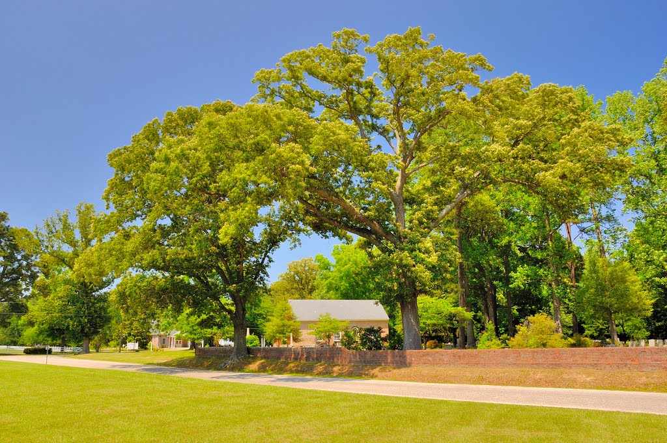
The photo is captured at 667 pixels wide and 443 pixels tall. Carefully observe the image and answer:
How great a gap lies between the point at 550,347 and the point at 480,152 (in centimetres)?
1105

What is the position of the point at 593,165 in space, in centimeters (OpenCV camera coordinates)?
(1377, -299, 2572)

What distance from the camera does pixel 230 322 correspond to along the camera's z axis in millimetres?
48000

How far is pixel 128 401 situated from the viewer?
547 inches

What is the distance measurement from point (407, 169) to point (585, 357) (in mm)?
15980

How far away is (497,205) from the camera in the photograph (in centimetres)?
3872

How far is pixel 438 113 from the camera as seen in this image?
29031mm

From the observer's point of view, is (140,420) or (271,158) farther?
(271,158)

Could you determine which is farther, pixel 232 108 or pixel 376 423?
pixel 232 108

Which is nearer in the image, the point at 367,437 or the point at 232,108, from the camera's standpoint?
the point at 367,437

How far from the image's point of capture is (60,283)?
5916 centimetres

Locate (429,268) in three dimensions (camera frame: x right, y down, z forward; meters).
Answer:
(5.39, 2.61, 27.20)

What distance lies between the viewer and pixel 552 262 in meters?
34.4

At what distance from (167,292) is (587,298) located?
28022mm

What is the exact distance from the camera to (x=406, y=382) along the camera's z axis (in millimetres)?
21562

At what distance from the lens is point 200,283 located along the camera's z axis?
1332 inches

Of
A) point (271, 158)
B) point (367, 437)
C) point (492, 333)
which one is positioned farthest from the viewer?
point (492, 333)

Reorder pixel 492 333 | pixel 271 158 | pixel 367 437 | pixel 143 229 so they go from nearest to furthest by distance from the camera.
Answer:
1. pixel 367 437
2. pixel 271 158
3. pixel 143 229
4. pixel 492 333

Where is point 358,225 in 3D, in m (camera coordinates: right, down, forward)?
(1.55, 0.26, 29.95)

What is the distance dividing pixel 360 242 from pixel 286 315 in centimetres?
1650

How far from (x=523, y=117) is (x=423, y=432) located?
23495mm

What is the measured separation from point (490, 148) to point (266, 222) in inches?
522

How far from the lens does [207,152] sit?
2653 centimetres
